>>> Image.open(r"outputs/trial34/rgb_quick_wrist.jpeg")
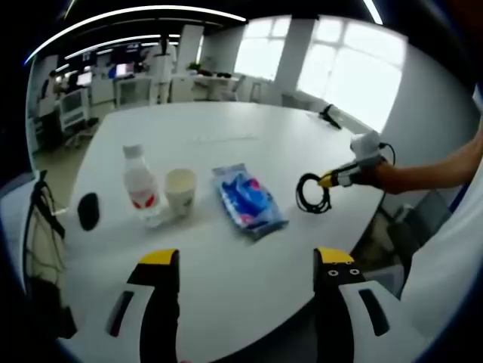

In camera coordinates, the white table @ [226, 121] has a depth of 2.6 feet.
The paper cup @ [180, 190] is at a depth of 0.9 feet.
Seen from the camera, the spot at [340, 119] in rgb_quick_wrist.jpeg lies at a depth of 5.0 feet.
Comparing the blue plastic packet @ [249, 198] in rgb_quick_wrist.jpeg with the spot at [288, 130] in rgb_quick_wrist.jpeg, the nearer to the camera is the blue plastic packet @ [249, 198] in rgb_quick_wrist.jpeg.
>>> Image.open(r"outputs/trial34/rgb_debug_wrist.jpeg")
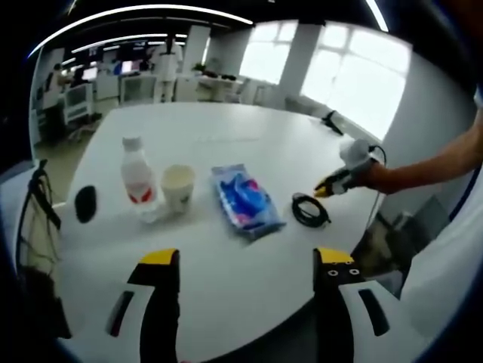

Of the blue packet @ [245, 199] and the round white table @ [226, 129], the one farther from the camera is the round white table.
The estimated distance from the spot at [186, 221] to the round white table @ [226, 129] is 1.7 feet.
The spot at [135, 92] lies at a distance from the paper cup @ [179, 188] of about 5.9 feet.
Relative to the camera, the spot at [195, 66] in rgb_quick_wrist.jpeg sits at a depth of 9.4 feet.
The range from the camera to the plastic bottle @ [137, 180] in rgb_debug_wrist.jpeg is 0.7 feet.
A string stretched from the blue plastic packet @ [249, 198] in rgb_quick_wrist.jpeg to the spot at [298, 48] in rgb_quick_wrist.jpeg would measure 11.1 feet.
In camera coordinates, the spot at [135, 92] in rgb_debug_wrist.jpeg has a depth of 4.1 feet.
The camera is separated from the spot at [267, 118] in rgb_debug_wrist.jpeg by 3.4 feet.
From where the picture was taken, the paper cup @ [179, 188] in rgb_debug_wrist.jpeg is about 0.8 feet away.
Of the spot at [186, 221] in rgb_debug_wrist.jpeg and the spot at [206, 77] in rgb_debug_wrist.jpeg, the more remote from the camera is the spot at [206, 77] in rgb_debug_wrist.jpeg.
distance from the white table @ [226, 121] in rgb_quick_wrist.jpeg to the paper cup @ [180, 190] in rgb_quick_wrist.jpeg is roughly 2.0 feet
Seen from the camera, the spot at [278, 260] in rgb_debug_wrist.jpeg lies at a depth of 0.9 feet.
